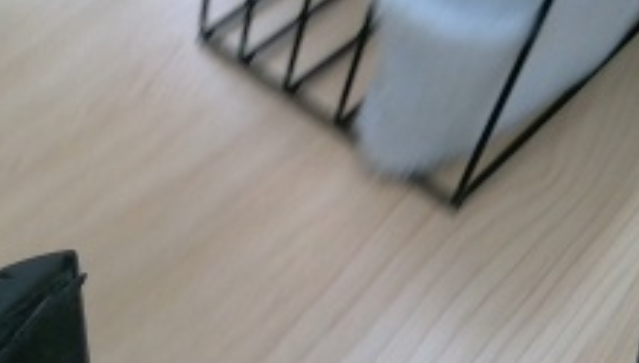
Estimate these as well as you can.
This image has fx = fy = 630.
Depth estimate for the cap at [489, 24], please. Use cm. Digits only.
21.5
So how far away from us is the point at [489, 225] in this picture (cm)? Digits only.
23.8
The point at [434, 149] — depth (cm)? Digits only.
24.7
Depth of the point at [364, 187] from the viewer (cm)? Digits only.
25.3
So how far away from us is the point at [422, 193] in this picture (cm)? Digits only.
24.9
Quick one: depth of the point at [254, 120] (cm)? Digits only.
27.9
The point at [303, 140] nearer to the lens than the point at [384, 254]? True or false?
False.
